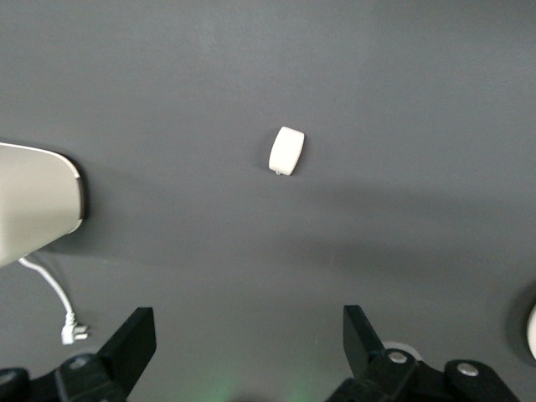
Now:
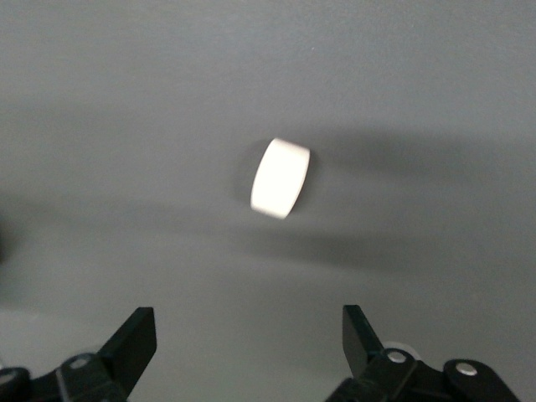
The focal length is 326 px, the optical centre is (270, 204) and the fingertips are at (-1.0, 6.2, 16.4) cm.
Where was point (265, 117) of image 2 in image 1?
[276, 112]
